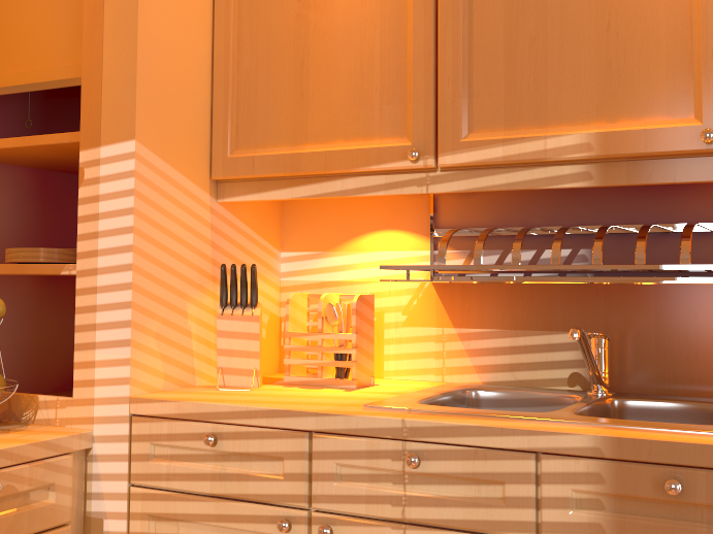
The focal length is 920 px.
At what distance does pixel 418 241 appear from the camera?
234 cm

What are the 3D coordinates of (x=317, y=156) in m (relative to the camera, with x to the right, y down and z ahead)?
(-0.09, -0.26, 2.10)

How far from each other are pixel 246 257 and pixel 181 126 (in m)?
0.41

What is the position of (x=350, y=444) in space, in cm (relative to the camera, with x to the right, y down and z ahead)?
(-1, 33, 174)

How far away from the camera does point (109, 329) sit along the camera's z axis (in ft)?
6.64

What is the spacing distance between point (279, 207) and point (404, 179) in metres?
0.59

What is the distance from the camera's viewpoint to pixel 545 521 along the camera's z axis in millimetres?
1565

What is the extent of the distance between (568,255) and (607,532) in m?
0.79

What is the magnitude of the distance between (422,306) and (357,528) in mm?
728

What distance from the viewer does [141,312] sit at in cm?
203

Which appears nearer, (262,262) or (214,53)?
(214,53)

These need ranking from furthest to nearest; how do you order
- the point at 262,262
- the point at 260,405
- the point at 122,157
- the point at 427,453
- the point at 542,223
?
1. the point at 262,262
2. the point at 542,223
3. the point at 122,157
4. the point at 260,405
5. the point at 427,453

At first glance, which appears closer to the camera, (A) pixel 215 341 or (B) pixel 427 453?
(B) pixel 427 453

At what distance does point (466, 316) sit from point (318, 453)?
2.13 ft

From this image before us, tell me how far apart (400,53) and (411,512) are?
978mm

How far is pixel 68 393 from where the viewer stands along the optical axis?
2.69m

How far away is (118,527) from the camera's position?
6.56ft

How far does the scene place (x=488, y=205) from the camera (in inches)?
88.6

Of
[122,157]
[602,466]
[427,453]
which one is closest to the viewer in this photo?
[602,466]

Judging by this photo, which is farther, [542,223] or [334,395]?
[542,223]

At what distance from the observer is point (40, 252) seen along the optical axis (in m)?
2.22

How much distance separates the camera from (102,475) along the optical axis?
2023mm

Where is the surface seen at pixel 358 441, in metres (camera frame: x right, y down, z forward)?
(0.00, 0.33, 1.73)
